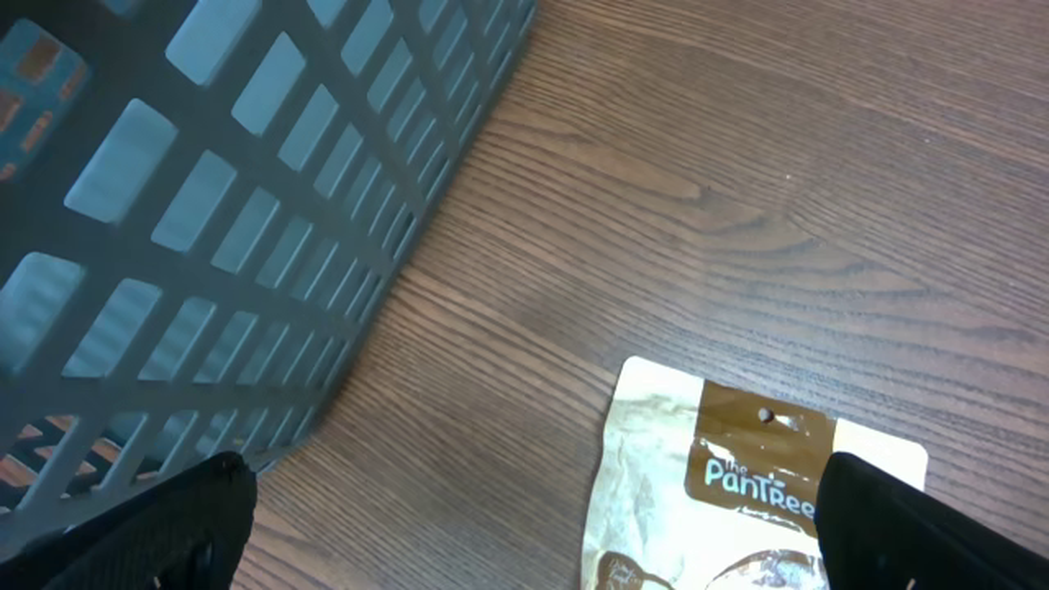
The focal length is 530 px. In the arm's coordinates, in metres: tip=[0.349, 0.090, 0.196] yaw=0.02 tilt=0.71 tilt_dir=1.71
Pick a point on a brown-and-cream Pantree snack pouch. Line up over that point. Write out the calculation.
Brown-and-cream Pantree snack pouch: at (715, 456)
Where the gripper would land: (560, 450)
Offset right in the picture ~ 0.077 m
Offset up in the picture ~ -0.002 m
Picture right, in the arm's axes = (cos(yaw), sin(yaw)) = (cos(0.02), sin(0.02)) = (1.000, 0.020)
Picture up, in the arm's axes = (-sin(yaw), cos(yaw)) = (-0.020, 1.000)
Move = offset right * picture right + offset up * picture up = 0.077 * (1.000, 0.020) + (-0.002) * (-0.020, 1.000) = (0.077, 0.000) m
Target = tip + move = (0.349, 0.090) + (0.077, 0.000) = (0.426, 0.090) m
Distance to move = sqrt(0.077**2 + 0.000**2) = 0.077 m
Lined up already (within 0.02 m)? 0.077 >= 0.02, so no
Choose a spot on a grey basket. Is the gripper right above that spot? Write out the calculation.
Grey basket: at (238, 131)
Where the gripper would land: (560, 450)
Offset right in the picture ~ -0.077 m
Offset up in the picture ~ 0.085 m
Picture right, in the arm's axes = (cos(yaw), sin(yaw)) = (cos(0.02), sin(0.02)) = (1.000, 0.020)
Picture up, in the arm's axes = (-sin(yaw), cos(yaw)) = (-0.020, 1.000)
Move = offset right * picture right + offset up * picture up = -0.077 * (1.000, 0.020) + 0.085 * (-0.020, 1.000) = (-0.079, 0.083) m
Target = tip + move = (0.349, 0.090) + (-0.079, 0.083) = (0.270, 0.173) m
Distance to move = sqrt((-0.079)**2 + 0.083**2) = 0.115 m
Lined up (within 0.02 m)? 0.115 >= 0.02, so no
